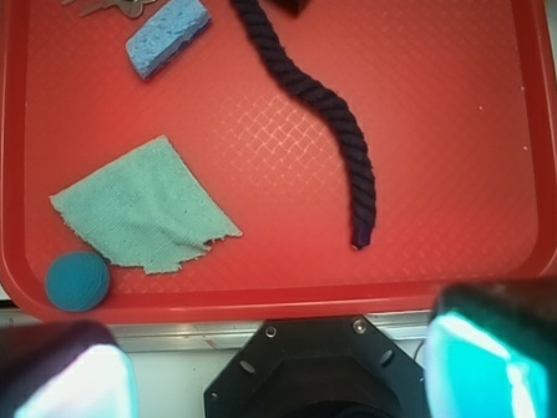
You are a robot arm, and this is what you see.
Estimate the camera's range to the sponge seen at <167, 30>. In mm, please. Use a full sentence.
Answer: The estimated depth of the sponge seen at <167, 30> from the camera is 293 mm.
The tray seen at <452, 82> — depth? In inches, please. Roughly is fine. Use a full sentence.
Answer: The camera is separated from the tray seen at <452, 82> by 12 in.
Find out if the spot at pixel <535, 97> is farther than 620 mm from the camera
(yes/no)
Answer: No
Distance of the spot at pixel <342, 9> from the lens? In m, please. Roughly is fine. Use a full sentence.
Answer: The camera sees the spot at pixel <342, 9> at a depth of 0.31 m.
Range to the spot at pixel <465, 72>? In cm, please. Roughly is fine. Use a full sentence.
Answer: Seen from the camera, the spot at pixel <465, 72> lies at a depth of 30 cm.
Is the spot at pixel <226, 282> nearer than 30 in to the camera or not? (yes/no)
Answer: Yes
